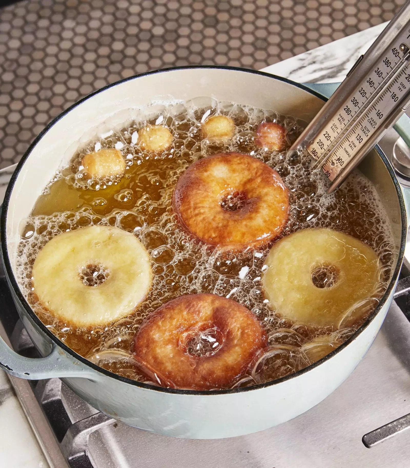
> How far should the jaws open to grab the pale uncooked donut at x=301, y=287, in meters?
approx. 0.080 m
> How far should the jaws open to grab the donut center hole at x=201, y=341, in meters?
approx. 0.029 m
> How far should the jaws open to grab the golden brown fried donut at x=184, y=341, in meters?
approx. 0.087 m
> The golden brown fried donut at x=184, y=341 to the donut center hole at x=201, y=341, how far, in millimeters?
approx. 15 mm
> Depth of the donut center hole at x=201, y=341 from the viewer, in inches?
approx. 21.6 in
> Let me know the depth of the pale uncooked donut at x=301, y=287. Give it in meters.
approx. 0.556 m
